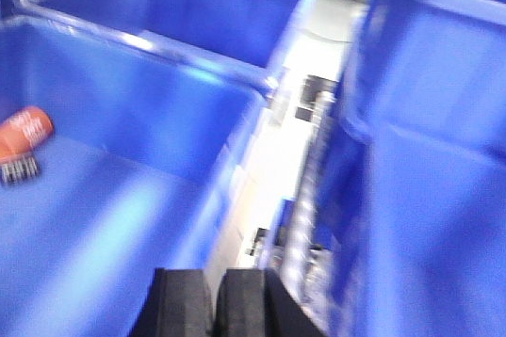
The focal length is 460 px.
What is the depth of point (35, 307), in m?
0.44
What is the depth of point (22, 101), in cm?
59.0
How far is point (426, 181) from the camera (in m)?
0.52
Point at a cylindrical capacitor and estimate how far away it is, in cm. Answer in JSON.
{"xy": [19, 133], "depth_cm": 57.8}
